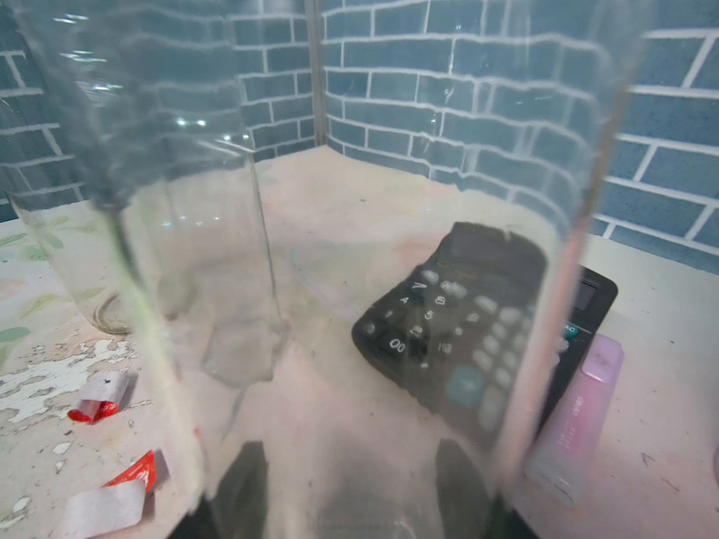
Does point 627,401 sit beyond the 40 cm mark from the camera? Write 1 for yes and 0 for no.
0
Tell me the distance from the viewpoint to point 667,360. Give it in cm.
The camera is 23.0 cm from point 667,360.
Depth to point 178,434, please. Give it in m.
Depth: 0.139 m.
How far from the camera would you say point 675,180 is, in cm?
Somewhere near 33.7 cm.
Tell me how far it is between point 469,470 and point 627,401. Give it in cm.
Approximately 11.6 cm.
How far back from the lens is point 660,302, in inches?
It's roughly 11.1 in from the lens.
